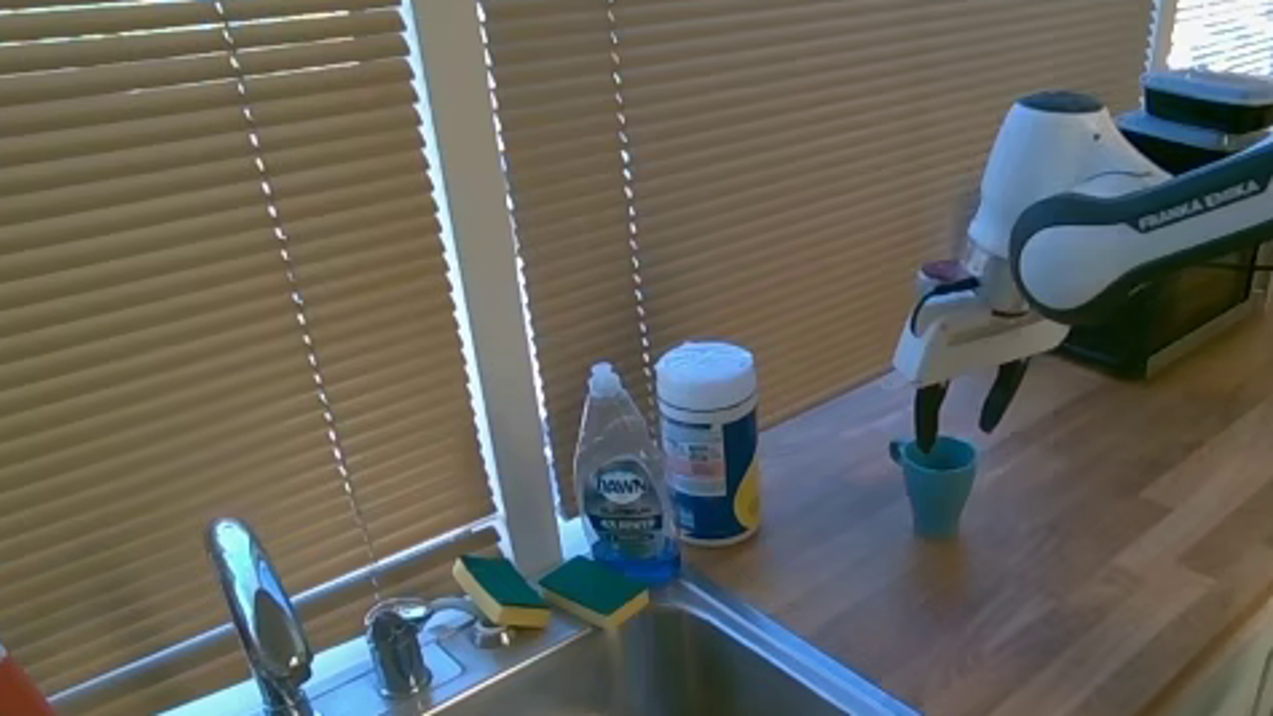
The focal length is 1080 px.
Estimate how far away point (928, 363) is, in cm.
95.8
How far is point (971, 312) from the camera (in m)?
0.949
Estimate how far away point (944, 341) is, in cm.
95.3
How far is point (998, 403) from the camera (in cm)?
108.3
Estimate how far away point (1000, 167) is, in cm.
88.7
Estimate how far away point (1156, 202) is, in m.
0.745
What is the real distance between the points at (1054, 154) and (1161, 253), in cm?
15.2
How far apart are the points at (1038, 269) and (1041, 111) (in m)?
0.144
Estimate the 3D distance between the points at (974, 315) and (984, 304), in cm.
1.5
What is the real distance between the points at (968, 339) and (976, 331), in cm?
1.1
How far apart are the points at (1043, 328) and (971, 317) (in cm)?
11.1
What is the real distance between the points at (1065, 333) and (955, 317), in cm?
16.7
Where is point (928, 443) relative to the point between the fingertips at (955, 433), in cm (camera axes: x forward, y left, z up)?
-3.8, 3.2, -1.2
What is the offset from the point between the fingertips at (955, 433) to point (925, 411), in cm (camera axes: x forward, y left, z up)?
-5.8, 3.7, 1.8
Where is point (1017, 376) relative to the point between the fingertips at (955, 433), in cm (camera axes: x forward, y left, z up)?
-2.2, -5.8, 5.5
